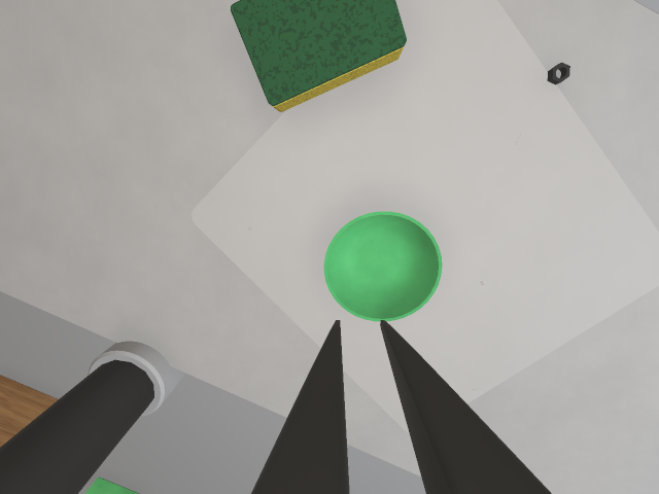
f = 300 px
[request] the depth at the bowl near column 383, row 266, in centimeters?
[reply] Looks like 29.3 centimeters.
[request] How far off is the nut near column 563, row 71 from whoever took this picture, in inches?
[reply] That's 9.4 inches.
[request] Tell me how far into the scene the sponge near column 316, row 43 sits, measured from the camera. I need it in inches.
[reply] I'd estimate 8.6 inches.
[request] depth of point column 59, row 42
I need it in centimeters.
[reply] 26.3 centimeters from the camera.
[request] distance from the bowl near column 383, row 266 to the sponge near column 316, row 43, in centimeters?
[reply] Around 19.5 centimeters.
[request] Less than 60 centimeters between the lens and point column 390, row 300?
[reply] yes
